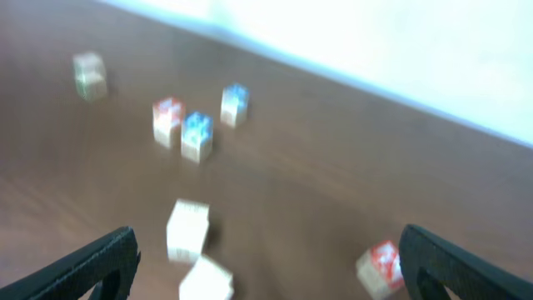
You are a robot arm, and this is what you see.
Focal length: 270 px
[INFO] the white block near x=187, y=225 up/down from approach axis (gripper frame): down by 87 mm
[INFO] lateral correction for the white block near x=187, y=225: left
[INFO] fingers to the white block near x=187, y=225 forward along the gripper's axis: 113 mm
